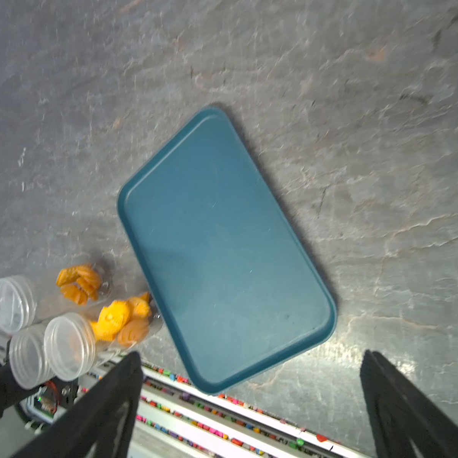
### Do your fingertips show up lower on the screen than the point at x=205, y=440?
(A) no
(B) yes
(A)

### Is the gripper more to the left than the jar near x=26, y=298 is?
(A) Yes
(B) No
(B)

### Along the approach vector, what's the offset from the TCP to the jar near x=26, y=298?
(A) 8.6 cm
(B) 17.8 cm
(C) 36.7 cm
(B)

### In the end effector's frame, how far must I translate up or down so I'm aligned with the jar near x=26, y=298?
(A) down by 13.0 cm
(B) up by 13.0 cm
(A)

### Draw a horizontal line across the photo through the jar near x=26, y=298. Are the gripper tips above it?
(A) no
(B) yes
(A)

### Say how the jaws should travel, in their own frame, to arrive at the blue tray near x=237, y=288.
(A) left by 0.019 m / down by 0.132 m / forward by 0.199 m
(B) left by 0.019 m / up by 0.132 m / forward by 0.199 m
(A)

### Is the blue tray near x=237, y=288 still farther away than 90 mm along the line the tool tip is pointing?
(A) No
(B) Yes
(B)

